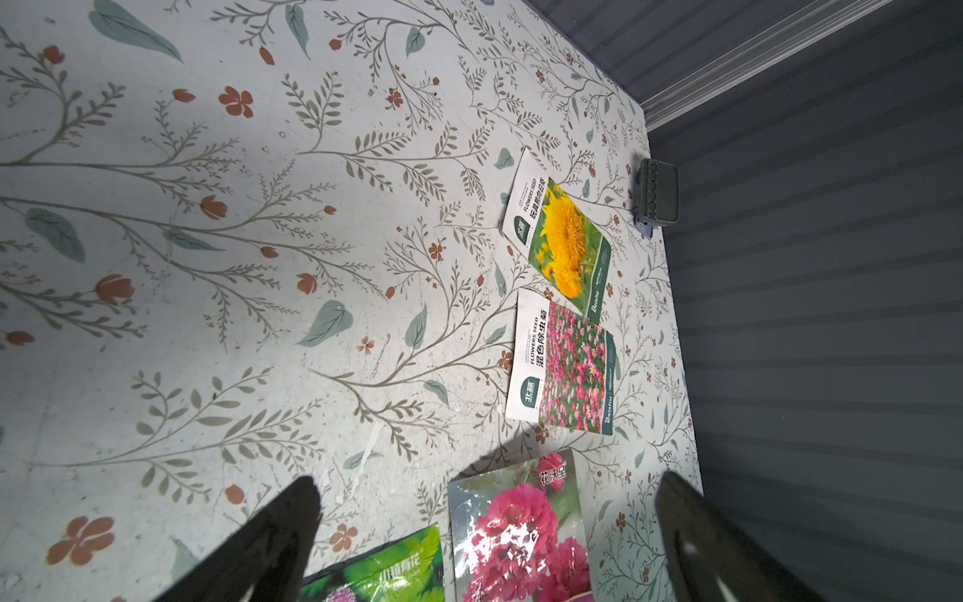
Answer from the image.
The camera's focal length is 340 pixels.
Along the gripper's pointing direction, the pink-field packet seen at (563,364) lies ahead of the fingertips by 21.8 centimetres.
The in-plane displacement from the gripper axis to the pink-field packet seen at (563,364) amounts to 8.4 centimetres right and 12.3 centimetres down.
